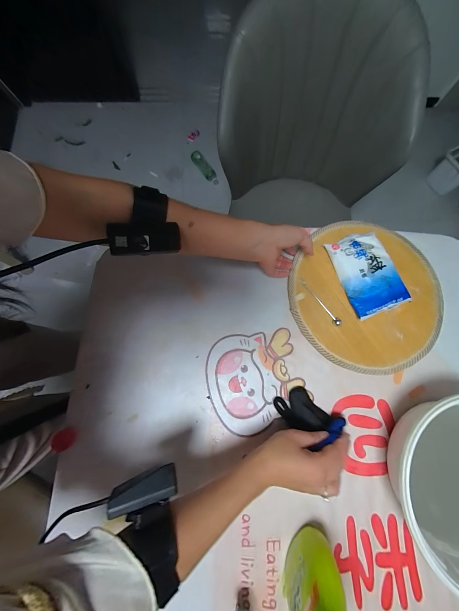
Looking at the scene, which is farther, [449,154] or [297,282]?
[449,154]

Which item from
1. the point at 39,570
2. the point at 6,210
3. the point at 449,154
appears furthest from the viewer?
the point at 449,154

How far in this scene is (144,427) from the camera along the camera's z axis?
0.421 metres

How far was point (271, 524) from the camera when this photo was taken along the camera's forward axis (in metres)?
0.388

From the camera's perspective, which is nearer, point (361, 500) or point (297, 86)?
point (361, 500)

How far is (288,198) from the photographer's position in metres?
0.816

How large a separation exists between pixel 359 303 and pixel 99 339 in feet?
1.518

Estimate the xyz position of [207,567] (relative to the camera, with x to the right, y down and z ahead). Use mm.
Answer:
(-29, 378, 384)

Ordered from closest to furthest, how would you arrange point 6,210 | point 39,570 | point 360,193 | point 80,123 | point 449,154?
point 6,210 < point 39,570 < point 360,193 < point 449,154 < point 80,123

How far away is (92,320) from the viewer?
443mm

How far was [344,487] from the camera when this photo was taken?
1.274ft

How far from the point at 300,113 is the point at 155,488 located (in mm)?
968

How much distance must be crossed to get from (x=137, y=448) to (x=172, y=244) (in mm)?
346

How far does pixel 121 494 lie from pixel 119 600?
2.86 inches

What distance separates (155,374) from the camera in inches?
17.07

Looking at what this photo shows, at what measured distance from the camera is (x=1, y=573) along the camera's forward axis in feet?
0.796

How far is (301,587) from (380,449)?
208mm

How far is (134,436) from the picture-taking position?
1.373ft

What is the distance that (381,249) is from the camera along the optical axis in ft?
1.346

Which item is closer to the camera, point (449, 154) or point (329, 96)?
point (329, 96)

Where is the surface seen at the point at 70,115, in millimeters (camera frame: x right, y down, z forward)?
(-951, -1155, 1410)

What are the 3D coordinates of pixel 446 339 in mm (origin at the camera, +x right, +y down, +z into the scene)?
(469, 71, 487)

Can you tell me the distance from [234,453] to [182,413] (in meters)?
0.104
